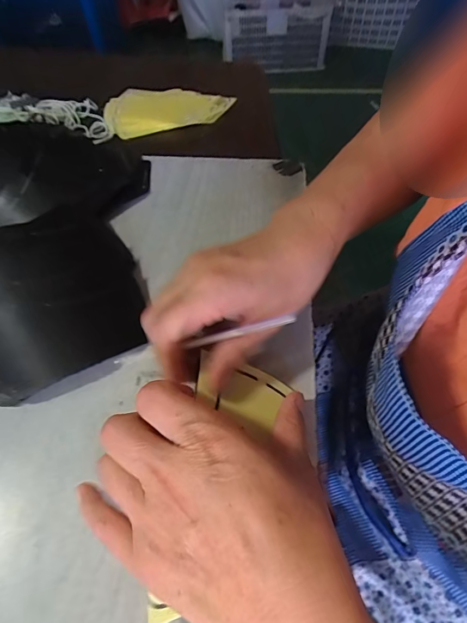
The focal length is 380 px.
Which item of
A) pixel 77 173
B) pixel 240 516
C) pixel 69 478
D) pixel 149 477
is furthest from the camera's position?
pixel 77 173

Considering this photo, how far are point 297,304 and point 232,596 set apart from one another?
15.5 cm

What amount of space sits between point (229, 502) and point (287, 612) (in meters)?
0.043

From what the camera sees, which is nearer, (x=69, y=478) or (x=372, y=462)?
(x=69, y=478)

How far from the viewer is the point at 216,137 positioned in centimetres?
47.8

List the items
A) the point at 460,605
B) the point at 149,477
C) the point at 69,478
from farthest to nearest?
the point at 460,605, the point at 69,478, the point at 149,477

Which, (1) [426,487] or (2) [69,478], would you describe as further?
(2) [69,478]

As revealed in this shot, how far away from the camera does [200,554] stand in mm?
165

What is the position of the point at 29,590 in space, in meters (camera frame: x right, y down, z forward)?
(-0.111, 0.151, 0.208)

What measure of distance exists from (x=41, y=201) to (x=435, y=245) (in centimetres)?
34.8

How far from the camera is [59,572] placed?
0.212 meters

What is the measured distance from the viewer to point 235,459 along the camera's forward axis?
0.570ft

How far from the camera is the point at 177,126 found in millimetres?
497

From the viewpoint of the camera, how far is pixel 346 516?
1.203 ft

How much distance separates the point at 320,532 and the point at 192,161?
1.269 feet

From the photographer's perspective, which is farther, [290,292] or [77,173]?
[77,173]

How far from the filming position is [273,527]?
6.26 inches

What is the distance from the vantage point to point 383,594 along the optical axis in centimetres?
33.1

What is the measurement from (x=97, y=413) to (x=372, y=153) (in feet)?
0.937

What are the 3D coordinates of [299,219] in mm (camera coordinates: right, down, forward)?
(45, -63, 261)

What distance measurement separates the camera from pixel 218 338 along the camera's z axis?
0.240 m

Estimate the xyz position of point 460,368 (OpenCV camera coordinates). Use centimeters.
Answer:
(12.9, 3.2, 21.8)
